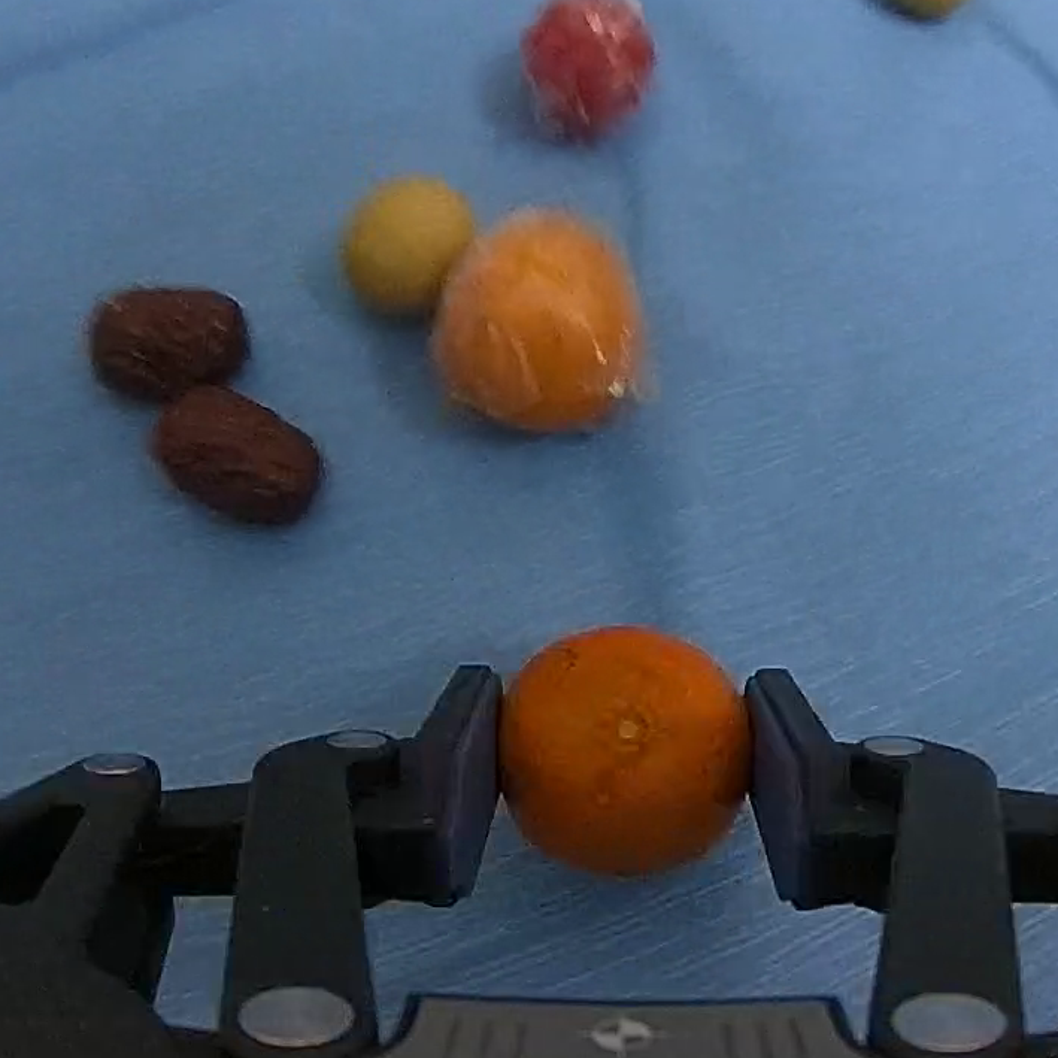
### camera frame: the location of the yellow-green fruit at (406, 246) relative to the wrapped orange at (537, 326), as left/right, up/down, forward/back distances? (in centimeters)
2.5 left, 1.6 up, 2.0 forward

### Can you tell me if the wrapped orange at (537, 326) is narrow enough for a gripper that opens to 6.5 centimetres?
yes

